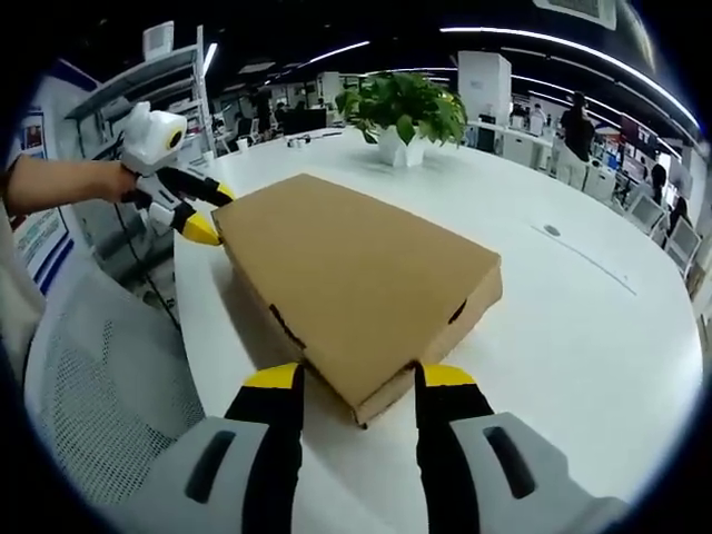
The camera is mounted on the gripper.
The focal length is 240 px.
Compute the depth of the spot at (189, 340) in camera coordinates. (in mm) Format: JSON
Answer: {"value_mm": 214}
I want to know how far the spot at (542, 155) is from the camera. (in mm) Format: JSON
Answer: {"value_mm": 2219}
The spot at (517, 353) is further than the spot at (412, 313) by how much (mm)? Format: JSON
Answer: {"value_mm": 60}
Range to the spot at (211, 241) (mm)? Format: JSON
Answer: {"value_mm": 222}
